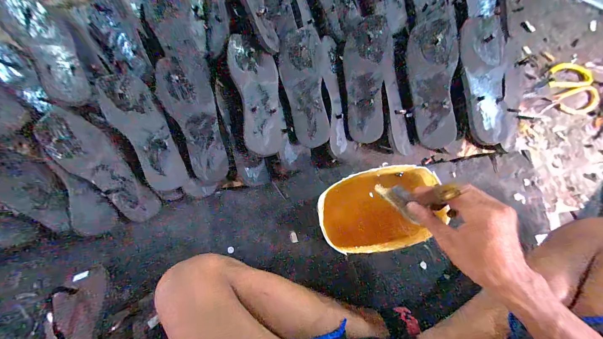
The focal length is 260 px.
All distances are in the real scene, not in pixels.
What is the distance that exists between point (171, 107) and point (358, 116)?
1.185 ft

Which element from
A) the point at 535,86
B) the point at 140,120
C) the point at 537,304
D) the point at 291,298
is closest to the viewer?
the point at 537,304

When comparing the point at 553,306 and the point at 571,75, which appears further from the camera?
the point at 571,75

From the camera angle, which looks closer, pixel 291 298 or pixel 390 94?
pixel 291 298

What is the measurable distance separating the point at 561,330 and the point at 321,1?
25.17 inches

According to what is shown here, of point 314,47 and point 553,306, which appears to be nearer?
point 553,306

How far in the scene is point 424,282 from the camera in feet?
1.328

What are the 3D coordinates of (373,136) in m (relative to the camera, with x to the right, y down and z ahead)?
(0.140, -0.064, 0.501)

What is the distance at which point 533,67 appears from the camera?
0.566m

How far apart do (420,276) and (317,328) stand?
0.182m

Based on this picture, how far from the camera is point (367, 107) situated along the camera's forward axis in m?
0.499

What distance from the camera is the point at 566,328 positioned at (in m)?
0.260

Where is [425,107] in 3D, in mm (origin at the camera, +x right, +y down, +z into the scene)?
(241, -120, 499)

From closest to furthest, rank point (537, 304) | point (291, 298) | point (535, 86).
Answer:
1. point (537, 304)
2. point (291, 298)
3. point (535, 86)

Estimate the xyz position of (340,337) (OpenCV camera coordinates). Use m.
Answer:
(0.058, 0.249, 0.379)

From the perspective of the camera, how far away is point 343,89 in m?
0.506

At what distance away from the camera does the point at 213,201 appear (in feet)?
1.641

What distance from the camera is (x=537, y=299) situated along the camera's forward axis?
273 millimetres

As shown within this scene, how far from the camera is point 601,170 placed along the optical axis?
1.689 ft

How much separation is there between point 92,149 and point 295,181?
0.379 metres

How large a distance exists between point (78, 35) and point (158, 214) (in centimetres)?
37.5

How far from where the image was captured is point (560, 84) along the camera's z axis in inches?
21.83

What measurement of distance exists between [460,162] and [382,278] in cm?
28.0
